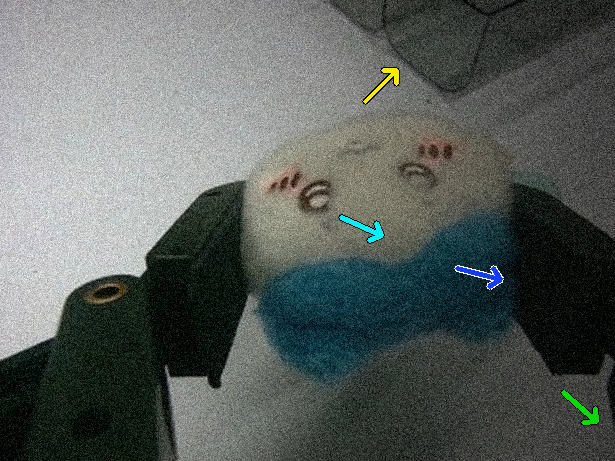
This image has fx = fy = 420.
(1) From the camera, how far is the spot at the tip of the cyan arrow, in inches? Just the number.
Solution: 2.9
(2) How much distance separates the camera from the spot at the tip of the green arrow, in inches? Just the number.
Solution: 4.6
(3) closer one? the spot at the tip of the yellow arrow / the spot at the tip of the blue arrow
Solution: spot at the tip of the blue arrow
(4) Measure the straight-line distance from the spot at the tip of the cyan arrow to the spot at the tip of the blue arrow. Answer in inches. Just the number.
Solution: 1.1
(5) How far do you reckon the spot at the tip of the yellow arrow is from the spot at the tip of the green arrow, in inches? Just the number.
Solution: 6.9
